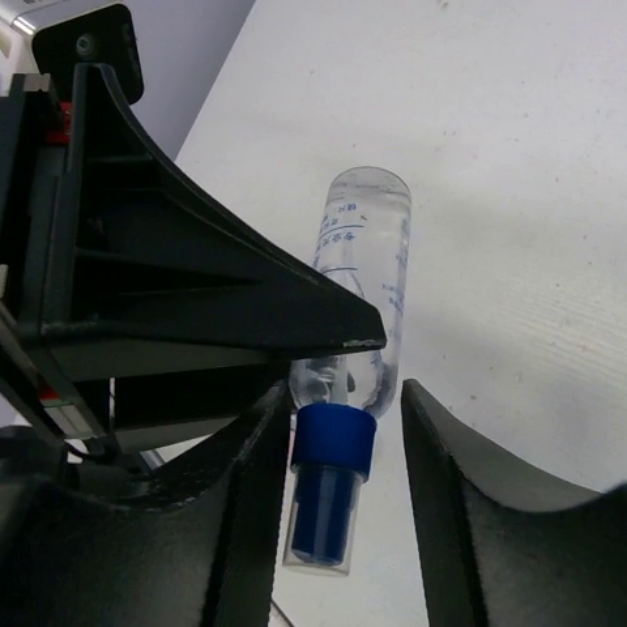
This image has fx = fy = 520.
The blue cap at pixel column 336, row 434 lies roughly 2.0 cm from the fingertips.
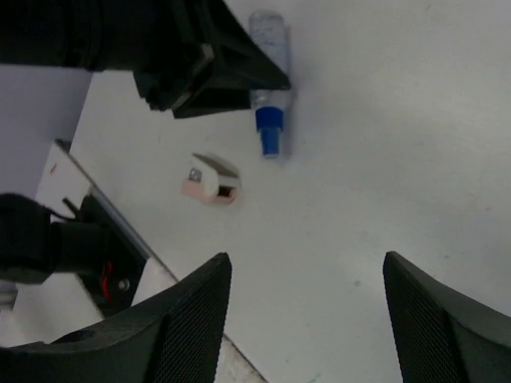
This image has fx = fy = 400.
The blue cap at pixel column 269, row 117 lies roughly 19.0 cm from the fingertips.
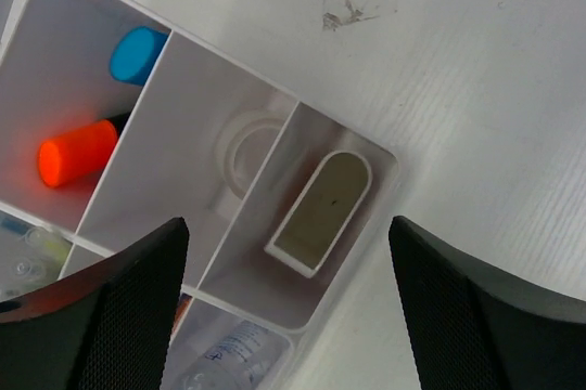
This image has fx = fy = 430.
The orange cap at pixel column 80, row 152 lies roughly 11.0 cm from the fingertips.
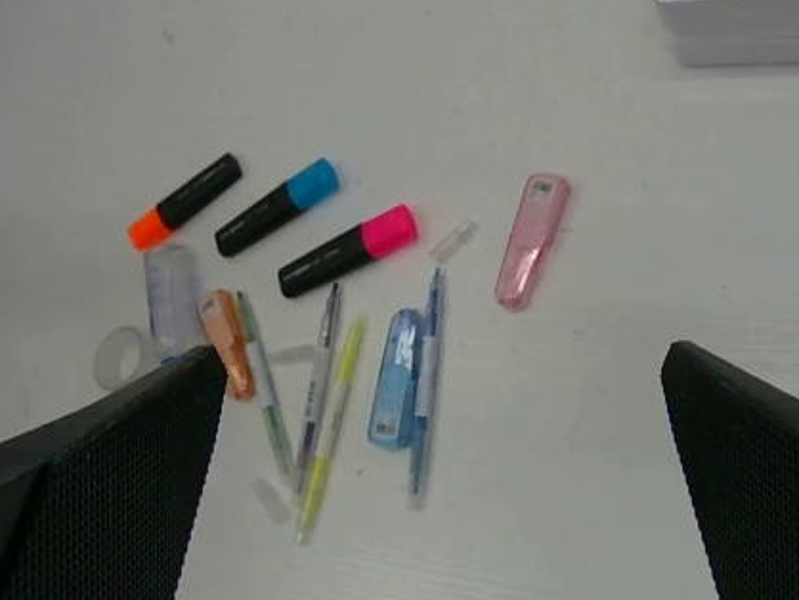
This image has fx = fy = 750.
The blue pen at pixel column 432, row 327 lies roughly 31.9 cm from the fingertips.
